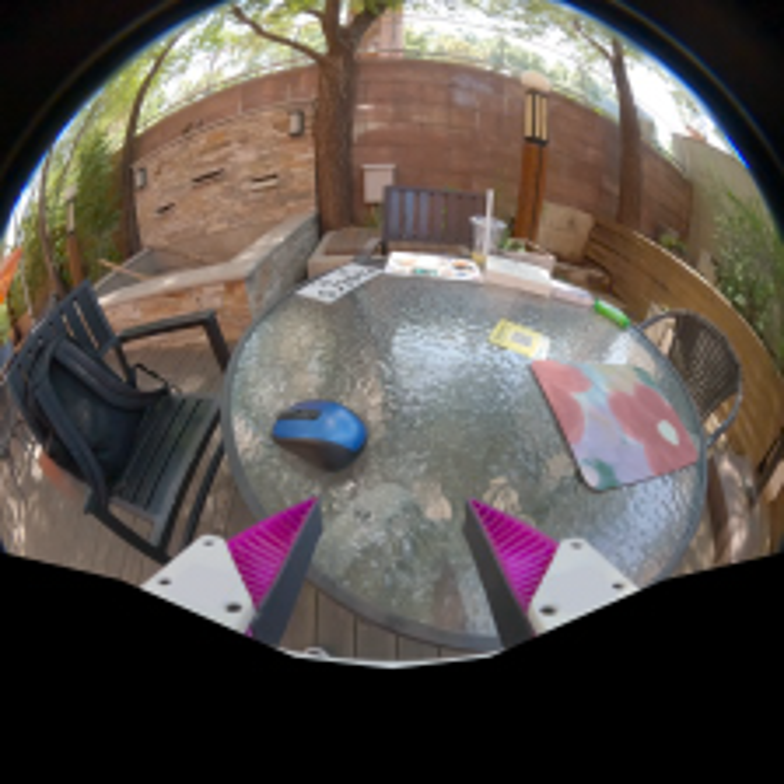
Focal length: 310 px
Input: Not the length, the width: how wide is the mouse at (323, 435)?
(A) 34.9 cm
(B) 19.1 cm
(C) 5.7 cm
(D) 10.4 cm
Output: (C)
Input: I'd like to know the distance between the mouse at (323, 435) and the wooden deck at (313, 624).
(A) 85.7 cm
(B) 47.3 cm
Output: (A)
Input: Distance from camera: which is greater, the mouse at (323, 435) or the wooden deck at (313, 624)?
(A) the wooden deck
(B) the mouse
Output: (A)
